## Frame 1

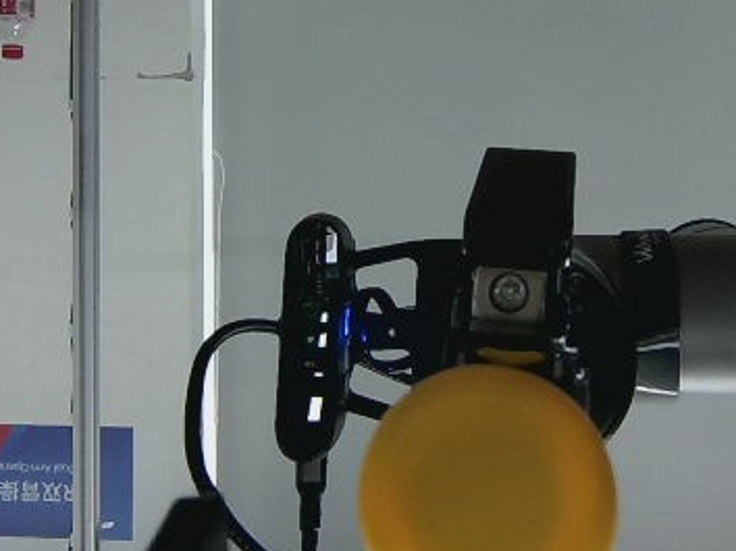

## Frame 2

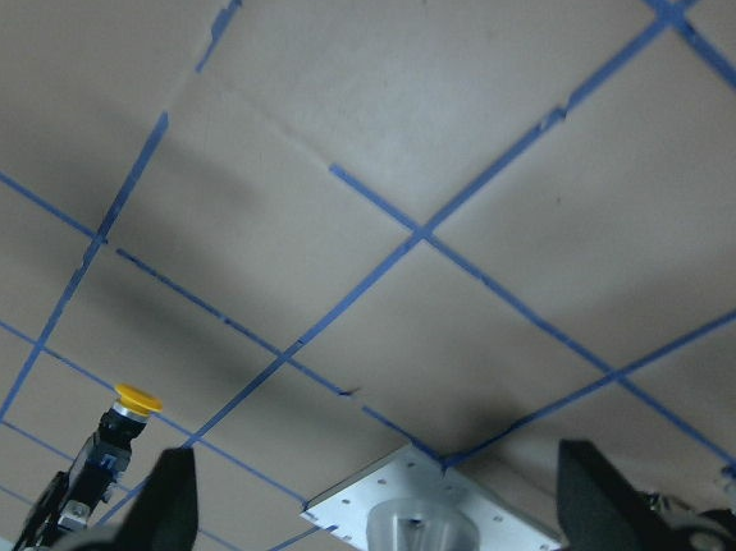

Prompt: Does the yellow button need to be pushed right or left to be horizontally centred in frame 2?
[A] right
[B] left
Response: A

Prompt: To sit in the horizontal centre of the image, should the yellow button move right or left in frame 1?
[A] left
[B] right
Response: A

